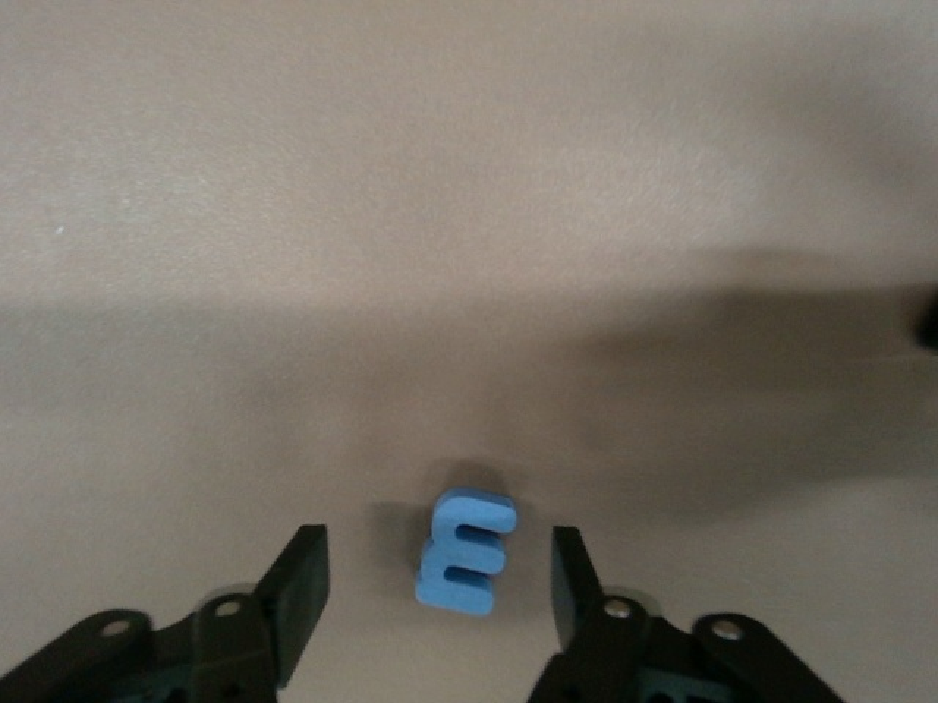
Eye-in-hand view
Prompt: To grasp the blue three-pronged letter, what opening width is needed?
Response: 2.4 centimetres.

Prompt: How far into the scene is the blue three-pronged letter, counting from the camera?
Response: 16.6 centimetres.

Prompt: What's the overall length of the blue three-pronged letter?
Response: 3.7 centimetres.

